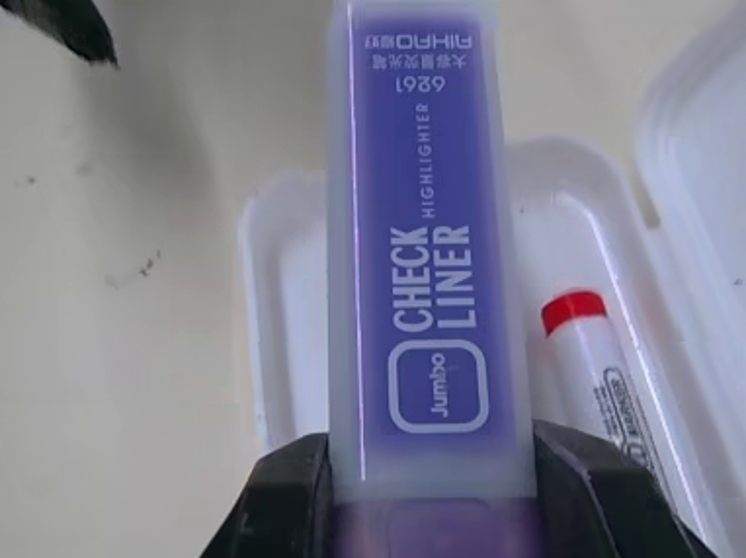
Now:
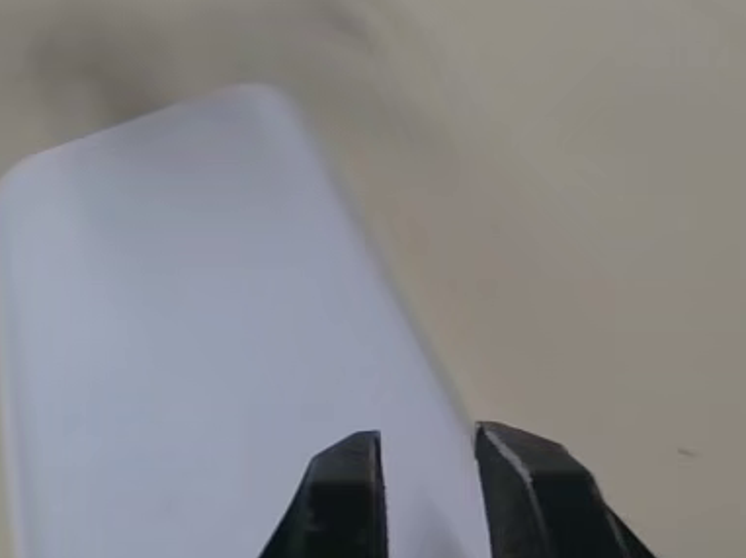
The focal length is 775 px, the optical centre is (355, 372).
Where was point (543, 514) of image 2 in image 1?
on the gripper
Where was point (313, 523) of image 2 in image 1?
on the gripper
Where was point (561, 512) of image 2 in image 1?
on the gripper
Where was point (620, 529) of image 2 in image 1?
on the gripper
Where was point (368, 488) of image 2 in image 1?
on the gripper
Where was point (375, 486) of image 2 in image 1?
on the gripper
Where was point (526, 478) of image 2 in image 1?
on the gripper
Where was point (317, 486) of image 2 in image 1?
on the gripper
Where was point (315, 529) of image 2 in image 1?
on the gripper
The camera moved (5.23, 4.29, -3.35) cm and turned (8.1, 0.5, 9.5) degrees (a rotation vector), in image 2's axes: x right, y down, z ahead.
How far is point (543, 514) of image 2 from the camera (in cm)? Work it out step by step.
Same point in image 1: it moves with the camera, so can't triangulate
Estimated depth ≈ 7.3 cm
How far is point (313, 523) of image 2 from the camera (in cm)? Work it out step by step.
Same point in image 1: it moves with the camera, so can't triangulate
Estimated depth ≈ 7.4 cm
